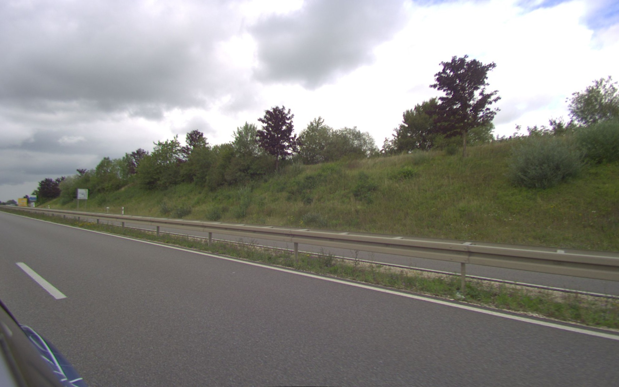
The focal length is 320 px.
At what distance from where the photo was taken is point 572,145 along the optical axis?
1829 cm

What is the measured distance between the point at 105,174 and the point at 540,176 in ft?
270

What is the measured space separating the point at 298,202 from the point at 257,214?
4.17 metres

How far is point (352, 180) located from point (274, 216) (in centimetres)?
756

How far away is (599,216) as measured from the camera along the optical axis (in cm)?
1476

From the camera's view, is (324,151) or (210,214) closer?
(210,214)

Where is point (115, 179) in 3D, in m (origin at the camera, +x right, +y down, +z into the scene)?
(-44.60, -3.02, 75.99)

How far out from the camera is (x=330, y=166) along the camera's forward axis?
3297 centimetres

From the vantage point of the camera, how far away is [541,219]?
16045 mm

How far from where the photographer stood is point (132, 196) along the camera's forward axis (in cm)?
5887

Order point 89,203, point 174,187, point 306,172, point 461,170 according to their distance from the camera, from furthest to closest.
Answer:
point 89,203 > point 174,187 > point 306,172 > point 461,170

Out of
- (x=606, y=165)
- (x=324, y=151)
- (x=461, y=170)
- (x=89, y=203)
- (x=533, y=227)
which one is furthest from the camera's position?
(x=89, y=203)

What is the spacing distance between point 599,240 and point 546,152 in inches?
234

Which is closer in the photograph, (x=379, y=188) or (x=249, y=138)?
(x=379, y=188)

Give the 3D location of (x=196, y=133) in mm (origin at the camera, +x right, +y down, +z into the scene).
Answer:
(-17975, -9457, 53450)

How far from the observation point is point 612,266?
13.5ft

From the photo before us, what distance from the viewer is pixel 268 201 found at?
3150 cm

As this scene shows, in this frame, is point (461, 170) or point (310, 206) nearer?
point (461, 170)

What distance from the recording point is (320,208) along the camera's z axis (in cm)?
2586

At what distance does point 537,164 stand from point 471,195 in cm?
379

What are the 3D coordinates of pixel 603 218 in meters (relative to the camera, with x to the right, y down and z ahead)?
(13.48, 1.13, 14.54)

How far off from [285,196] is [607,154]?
912 inches

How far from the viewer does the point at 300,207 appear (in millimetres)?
26576
